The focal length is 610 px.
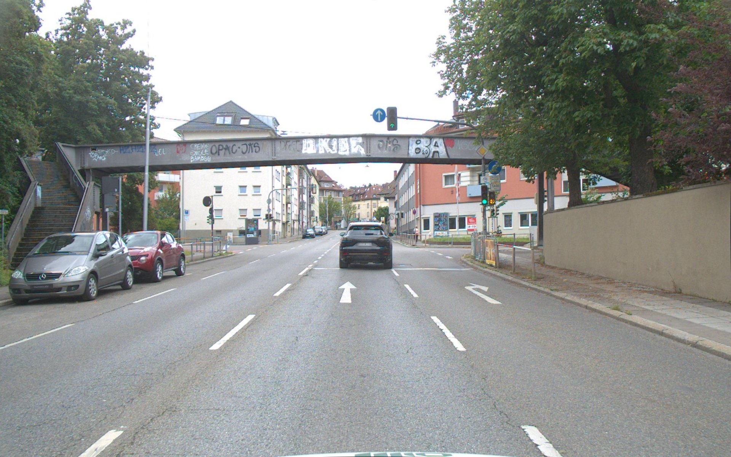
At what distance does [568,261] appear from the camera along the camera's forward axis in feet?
64.4

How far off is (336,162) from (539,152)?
15587 mm

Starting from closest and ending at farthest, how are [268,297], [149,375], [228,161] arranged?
[149,375]
[268,297]
[228,161]

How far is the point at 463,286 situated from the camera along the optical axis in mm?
16169

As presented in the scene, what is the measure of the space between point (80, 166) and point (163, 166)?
163 inches

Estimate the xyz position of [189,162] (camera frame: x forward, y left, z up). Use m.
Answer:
(32.46, 9.60, 3.15)

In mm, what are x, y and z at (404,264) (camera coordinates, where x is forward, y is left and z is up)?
(25682, -1383, -1575)

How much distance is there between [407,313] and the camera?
1100 cm

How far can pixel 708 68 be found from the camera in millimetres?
11229

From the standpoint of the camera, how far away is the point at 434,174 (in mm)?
63890

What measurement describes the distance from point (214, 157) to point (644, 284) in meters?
23.8

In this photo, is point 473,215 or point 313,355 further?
point 473,215

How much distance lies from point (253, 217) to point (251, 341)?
65.6m

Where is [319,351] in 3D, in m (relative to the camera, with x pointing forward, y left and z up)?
(7.60, 0.64, -1.49)

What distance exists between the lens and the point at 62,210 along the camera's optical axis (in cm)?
2591

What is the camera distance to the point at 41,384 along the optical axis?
20.8ft

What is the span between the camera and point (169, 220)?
76.6 m

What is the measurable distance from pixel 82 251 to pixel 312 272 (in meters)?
7.83

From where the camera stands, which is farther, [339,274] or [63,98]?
[63,98]

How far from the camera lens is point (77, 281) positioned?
13894 mm

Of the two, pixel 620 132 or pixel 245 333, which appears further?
pixel 620 132

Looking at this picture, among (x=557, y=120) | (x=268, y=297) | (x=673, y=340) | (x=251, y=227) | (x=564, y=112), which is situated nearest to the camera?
(x=673, y=340)

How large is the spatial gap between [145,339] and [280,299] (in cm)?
437
